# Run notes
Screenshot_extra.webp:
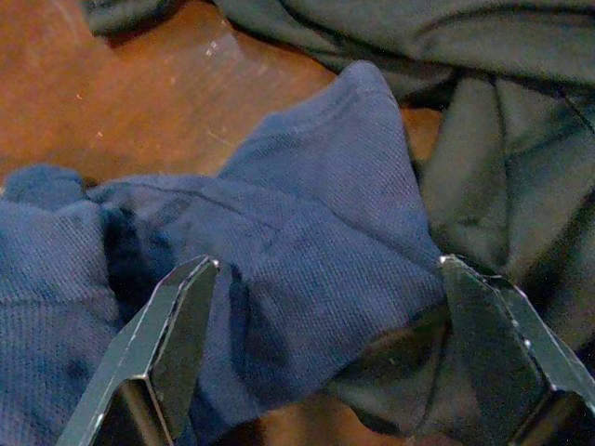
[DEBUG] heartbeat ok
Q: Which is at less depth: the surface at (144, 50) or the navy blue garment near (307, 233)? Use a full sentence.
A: The surface at (144, 50) and the navy blue garment near (307, 233) differ in depth, and the closer of them is the navy blue garment near (307, 233).
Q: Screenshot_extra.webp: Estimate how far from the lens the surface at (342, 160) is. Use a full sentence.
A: The distance between the lens and the surface at (342, 160) is 12.6 centimeters.
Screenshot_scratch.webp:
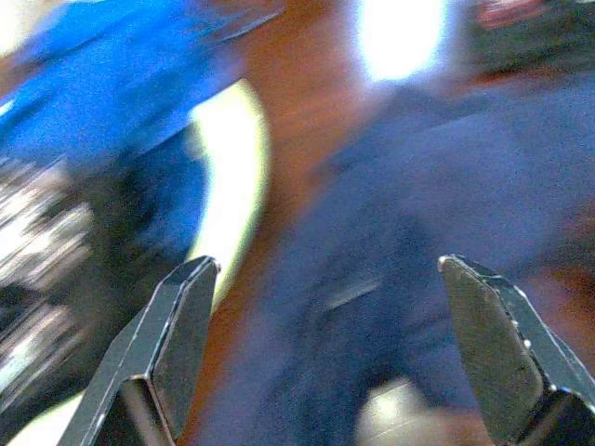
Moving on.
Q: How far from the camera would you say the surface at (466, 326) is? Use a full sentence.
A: The camera sees the surface at (466, 326) at a depth of 9.7 centimeters.
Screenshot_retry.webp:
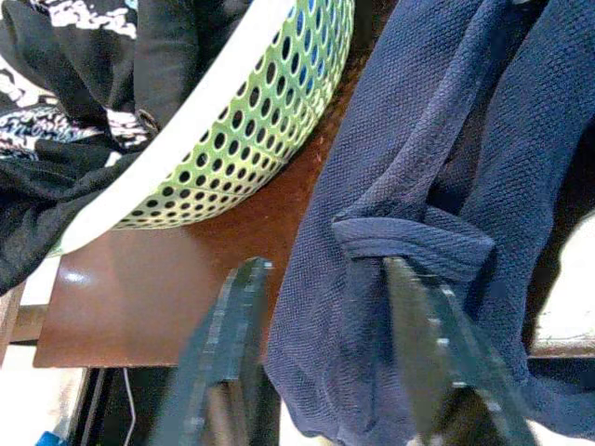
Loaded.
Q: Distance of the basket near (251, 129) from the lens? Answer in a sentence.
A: The distance from the camera to the basket near (251, 129) comes out to 14.9 centimeters.
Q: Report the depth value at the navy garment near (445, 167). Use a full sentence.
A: The navy garment near (445, 167) lies at roughly 12.4 centimeters from the camera.
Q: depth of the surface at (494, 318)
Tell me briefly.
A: The surface at (494, 318) sits 11.2 centimeters from the camera.
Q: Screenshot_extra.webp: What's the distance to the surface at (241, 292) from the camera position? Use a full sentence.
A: From where the picture was taken, the surface at (241, 292) is about 11.8 centimeters away.
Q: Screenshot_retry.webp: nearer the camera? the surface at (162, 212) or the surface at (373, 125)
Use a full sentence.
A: Of the surface at (162, 212) and the surface at (373, 125), the shallower in depth is the surface at (373, 125).
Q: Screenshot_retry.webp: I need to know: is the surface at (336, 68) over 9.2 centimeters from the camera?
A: Yes.
